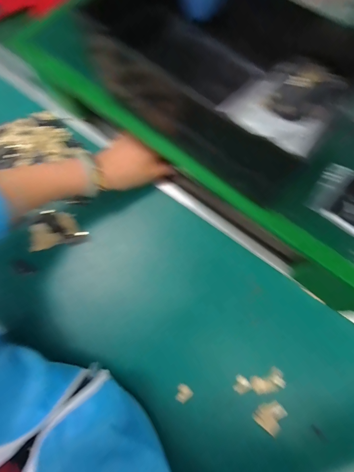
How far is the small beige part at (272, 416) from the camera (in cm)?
33.7
